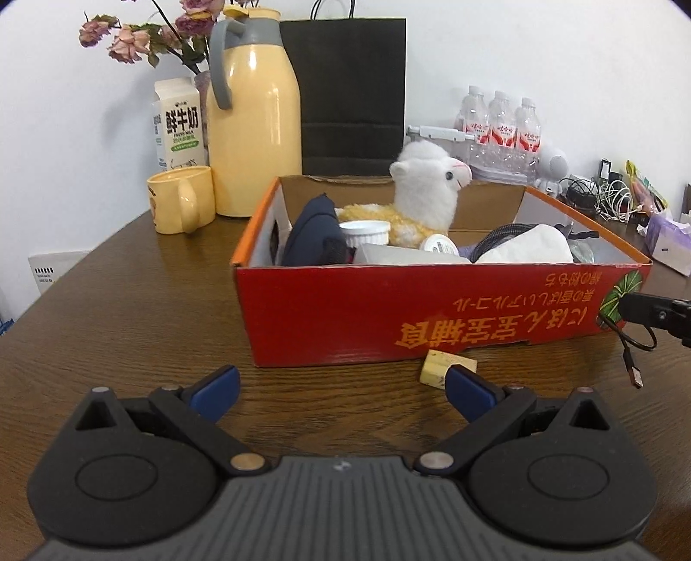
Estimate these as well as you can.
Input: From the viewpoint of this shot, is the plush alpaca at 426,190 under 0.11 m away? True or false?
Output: false
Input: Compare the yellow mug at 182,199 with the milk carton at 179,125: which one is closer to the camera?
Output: yellow mug
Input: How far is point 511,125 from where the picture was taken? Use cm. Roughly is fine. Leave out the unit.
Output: 54
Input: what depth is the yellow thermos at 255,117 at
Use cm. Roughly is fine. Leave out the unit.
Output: 37
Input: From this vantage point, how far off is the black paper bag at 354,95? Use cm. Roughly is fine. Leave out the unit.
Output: 47
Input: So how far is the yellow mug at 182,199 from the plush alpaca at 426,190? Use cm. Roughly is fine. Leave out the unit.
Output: 27
